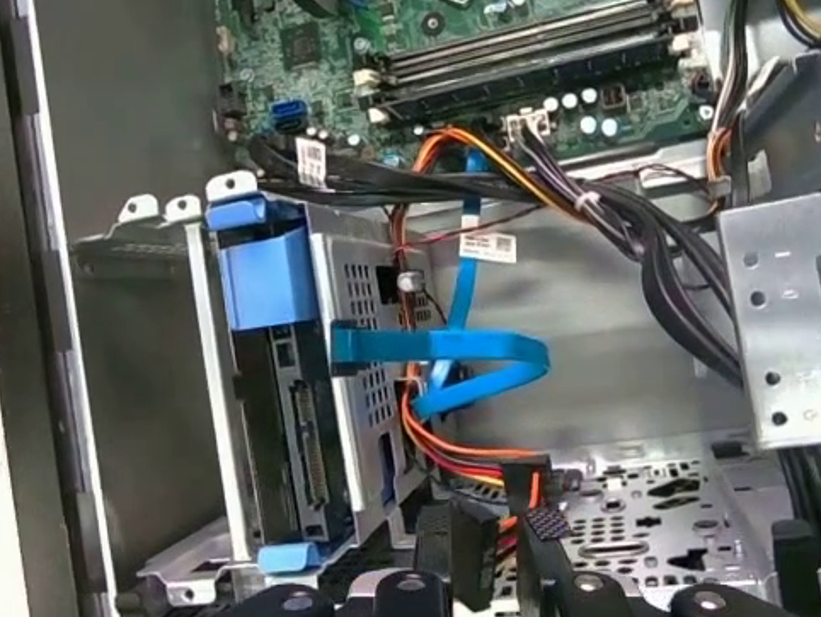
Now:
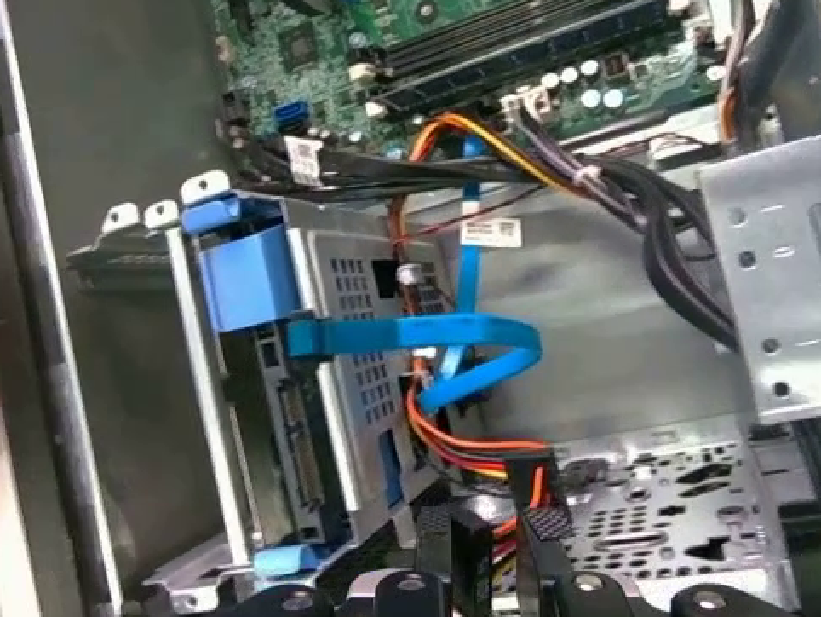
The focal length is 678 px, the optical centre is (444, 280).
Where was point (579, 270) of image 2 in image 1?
[561, 286]
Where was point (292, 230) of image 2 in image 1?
[314, 235]
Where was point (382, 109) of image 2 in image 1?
[384, 117]
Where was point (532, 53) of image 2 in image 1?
[537, 77]
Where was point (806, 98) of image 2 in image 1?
[807, 152]
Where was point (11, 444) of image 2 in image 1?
[5, 425]
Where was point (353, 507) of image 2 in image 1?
[358, 506]
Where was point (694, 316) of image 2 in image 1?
[690, 342]
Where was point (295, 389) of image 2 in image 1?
[307, 390]
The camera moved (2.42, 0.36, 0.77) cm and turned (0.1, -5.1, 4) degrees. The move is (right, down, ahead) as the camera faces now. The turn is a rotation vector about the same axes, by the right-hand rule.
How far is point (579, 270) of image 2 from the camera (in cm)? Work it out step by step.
Match in image 1: (561, 286)
Lens distortion: small
Without the rotation = (561, 286) rotated by (-0.1, 5.1, -4) degrees = (624, 277)
Disparity in x = 624 − 579 = 45 px
Pixels from centre = 624 − 444 = 180 px
Depth = (focal length × move right − pixels from centre × move ahead) / disparity = (678 × 2.42 − 180 × 0.77) / 45 = (1640.76 − 138.6) / 45 = 1502.16 / 45 = 33.4 cm
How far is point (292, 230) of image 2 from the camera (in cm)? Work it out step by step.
Match in image 1: (314, 235)
Lens distortion: small
Without the rotation = (314, 235) rotated by (-0.1, 5.1, -4) degrees = (373, 244)
Disparity in x = 373 − 292 = 81 px
Pixels from centre = 373 − 444 = -71 px
Depth = (focal length × move right − pixels from centre × move ahead) / disparity = (678 × 2.42 − (-71) × 0.77) / 81 = (1640.76 − (-54.67)) / 81 = 1695.43 / 81 = 20.9 cm
